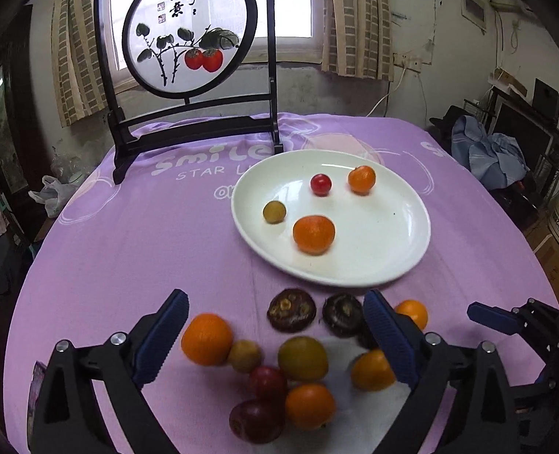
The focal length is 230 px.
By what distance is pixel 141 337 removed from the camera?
0.066 meters

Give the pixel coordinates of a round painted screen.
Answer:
(191, 43)

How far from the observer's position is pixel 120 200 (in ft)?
1.057

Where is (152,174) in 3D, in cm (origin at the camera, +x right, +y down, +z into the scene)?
(-24.2, -10.2, 37.6)

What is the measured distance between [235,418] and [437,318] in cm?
21.4

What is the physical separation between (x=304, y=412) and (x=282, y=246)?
0.560ft

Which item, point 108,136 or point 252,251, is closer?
point 252,251

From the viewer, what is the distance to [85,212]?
299 millimetres

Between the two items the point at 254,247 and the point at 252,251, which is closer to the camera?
the point at 254,247

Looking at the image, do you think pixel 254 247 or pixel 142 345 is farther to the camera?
pixel 254 247

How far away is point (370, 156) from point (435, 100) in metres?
1.110

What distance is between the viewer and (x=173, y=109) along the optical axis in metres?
0.370

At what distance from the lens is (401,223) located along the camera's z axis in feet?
0.903

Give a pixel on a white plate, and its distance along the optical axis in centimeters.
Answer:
(381,253), 24.3 centimeters

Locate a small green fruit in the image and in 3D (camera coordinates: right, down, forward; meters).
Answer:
[274,211], at (-0.006, -0.018, 0.263)

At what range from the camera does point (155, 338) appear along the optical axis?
71 millimetres

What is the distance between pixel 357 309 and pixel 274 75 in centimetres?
40.4

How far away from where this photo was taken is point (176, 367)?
158 millimetres

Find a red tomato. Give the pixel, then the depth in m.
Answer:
(320, 184), 0.301 m

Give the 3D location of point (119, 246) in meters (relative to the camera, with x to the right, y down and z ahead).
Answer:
(-0.218, 0.026, 0.253)

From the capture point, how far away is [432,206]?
301 mm
